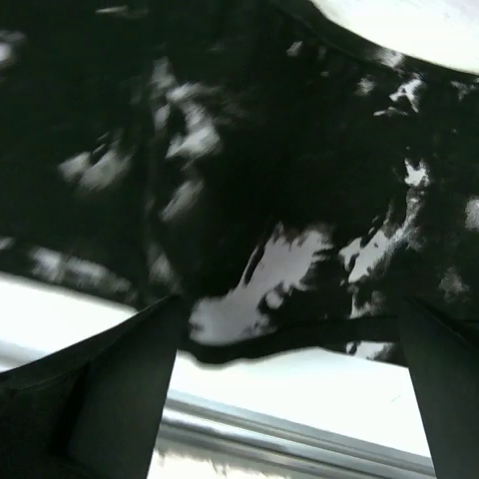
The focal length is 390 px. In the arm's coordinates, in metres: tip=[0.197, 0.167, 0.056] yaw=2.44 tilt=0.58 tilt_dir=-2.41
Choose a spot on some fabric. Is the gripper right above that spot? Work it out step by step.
Fabric: at (240, 157)
Going straight down, the gripper lands at: (279, 251)
Error right in the image ≈ -0.018 m
Error up in the image ≈ 0.051 m
Image right, in the arm's axes = (cos(yaw), sin(yaw)) = (cos(2.44), sin(2.44)) = (-0.764, 0.645)
Image up, in the arm's axes = (-sin(yaw), cos(yaw)) = (-0.645, -0.764)
Move = error right × image right + error up × image up = -0.018 × (-0.764, 0.645) + 0.051 × (-0.645, -0.764) = (-0.019, -0.051) m
New position = tip + move = (0.197, 0.167) + (-0.019, -0.051) = (0.178, 0.116) m
Distance to move = √((-0.019)² + (-0.051)²) = 0.054 m
Lined up (within 0.02 m)? 0.054 ≥ 0.02, so no
